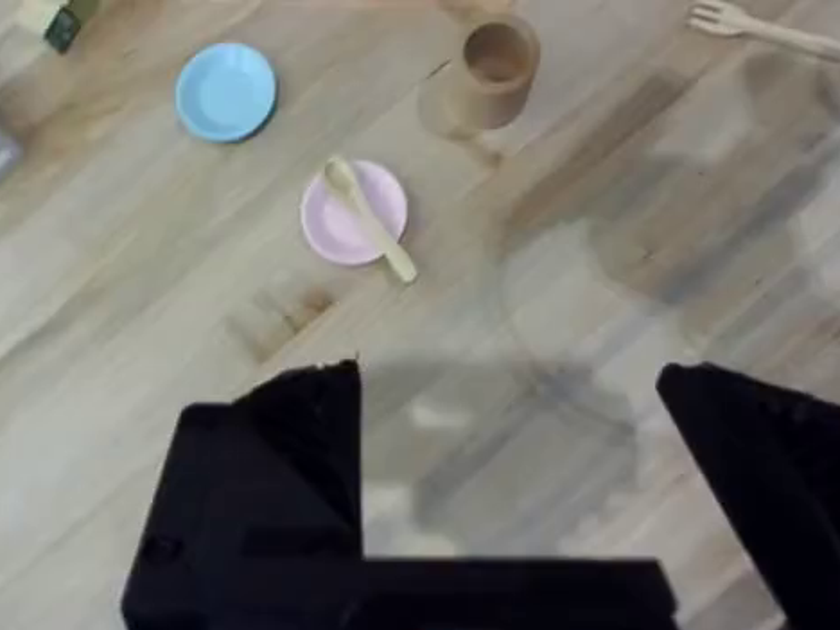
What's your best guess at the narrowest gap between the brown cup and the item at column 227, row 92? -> 5.1 inches
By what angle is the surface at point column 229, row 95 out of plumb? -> 88°
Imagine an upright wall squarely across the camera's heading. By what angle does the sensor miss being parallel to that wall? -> 81°
